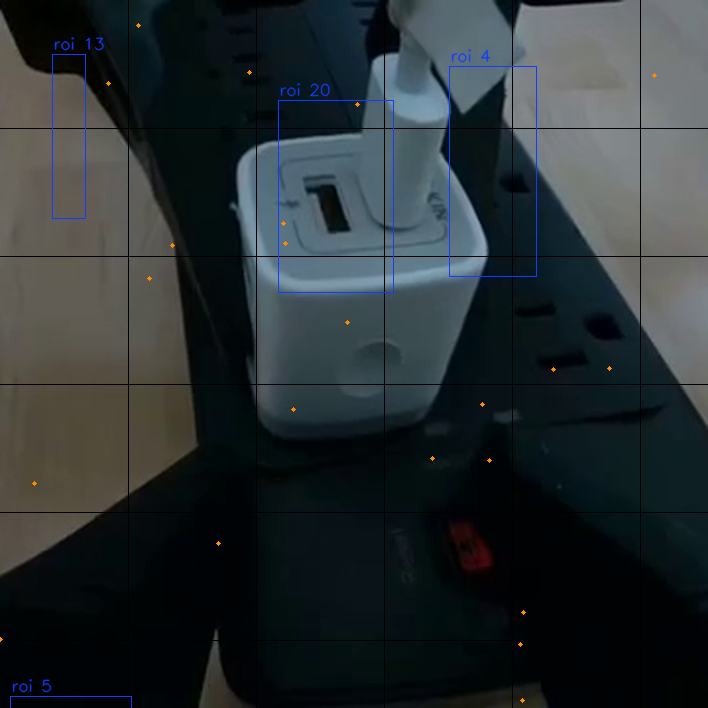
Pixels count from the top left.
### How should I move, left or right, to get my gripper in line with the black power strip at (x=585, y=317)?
right

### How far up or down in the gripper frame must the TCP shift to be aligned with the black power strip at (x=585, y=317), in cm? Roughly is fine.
up: 2

